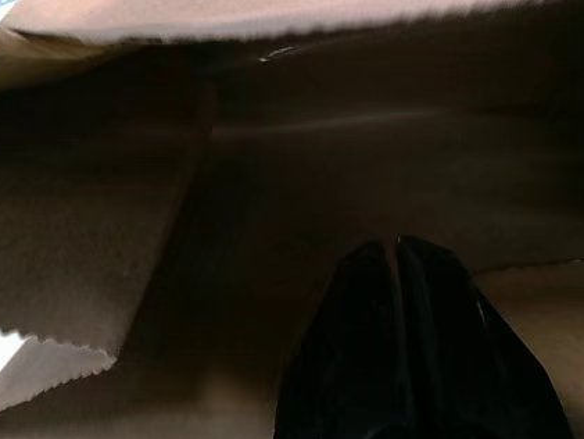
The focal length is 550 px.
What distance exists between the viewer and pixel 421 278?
0.077 meters

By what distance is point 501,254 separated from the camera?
0.110 m

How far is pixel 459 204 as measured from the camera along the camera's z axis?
125 mm

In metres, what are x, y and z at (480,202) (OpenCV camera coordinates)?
(0.044, -0.004, 0.124)

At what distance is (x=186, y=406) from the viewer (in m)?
0.095

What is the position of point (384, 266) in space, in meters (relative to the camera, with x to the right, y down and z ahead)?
(0.014, 0.007, 0.080)

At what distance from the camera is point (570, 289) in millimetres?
100

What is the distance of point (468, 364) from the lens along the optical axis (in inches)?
2.53

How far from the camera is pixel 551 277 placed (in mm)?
103

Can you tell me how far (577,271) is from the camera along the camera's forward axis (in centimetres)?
10.2

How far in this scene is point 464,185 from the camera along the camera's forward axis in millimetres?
130

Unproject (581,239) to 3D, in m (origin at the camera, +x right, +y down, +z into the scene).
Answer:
(0.060, 0.004, 0.108)
